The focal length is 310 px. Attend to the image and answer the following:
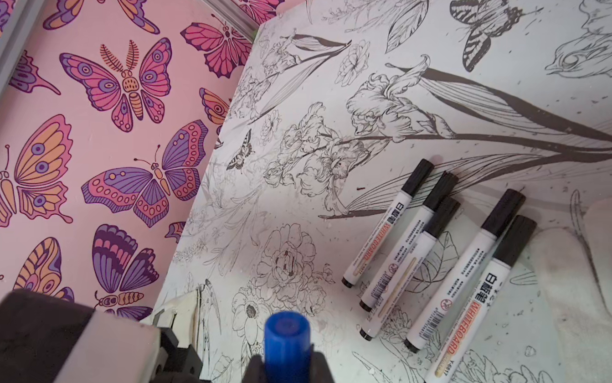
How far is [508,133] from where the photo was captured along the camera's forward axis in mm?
265

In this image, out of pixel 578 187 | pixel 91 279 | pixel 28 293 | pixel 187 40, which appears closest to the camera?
pixel 28 293

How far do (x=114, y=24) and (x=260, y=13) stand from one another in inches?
12.35

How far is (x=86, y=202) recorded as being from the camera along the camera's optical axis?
0.604 meters

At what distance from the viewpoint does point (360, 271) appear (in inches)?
12.09

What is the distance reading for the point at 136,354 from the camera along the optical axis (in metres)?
0.085

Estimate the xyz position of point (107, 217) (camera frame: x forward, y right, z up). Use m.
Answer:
(0.631, -0.428, -0.052)

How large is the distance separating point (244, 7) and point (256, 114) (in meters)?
0.300

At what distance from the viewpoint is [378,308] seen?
27.6 cm

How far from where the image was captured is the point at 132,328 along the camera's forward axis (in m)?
0.089

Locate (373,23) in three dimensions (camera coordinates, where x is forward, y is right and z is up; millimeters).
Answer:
(433, 91, 213)

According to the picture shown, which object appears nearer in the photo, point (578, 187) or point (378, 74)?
point (578, 187)

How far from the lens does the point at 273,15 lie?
0.708 meters

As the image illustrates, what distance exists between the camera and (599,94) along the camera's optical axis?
0.232 metres

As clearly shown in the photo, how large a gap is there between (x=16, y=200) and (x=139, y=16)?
1.362 ft

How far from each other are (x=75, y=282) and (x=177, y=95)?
0.436 metres

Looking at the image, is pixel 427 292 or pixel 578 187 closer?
pixel 578 187

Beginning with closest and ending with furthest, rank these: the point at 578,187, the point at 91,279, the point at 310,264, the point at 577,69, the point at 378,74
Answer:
the point at 578,187
the point at 577,69
the point at 310,264
the point at 378,74
the point at 91,279

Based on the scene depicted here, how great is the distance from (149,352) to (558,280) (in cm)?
24.2

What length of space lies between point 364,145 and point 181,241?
18.17 inches

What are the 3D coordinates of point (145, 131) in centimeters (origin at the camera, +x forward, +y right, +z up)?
(65.8, -35.6, 12.3)

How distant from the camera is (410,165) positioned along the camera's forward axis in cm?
31.9

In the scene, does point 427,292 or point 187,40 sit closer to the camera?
point 427,292
